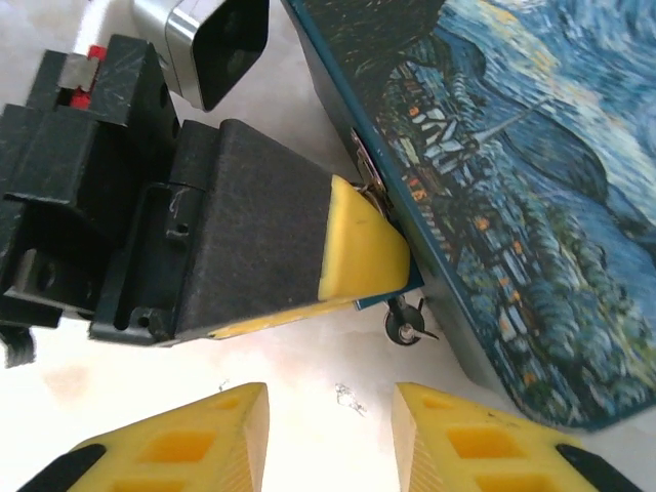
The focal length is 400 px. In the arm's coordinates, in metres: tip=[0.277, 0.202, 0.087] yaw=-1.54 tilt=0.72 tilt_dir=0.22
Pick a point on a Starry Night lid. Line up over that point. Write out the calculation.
Starry Night lid: pixel (510, 108)
Where the gripper would land: (360, 381)
Gap right in the picture ≈ 0.048 m
Gap up in the picture ≈ 0.074 m
Picture right, in the arm's axes = (cos(yaw), sin(yaw)) = (cos(-1.54), sin(-1.54)) = (0.031, -1.000)
Picture up, in the arm's axes = (-sin(yaw), cos(yaw)) = (1.000, 0.031)
Move = gap right · picture right + gap up · picture up = 0.048 · (0.031, -1.000) + 0.074 · (1.000, 0.031) = (0.075, -0.046) m
Goal = tip + move = (0.277, 0.202) + (0.075, -0.046) = (0.352, 0.156) m
Distance to move = √(0.075² + (-0.046)²) = 0.088 m
Lined up already (within 0.02 m)? 0.088 ≥ 0.02, so no
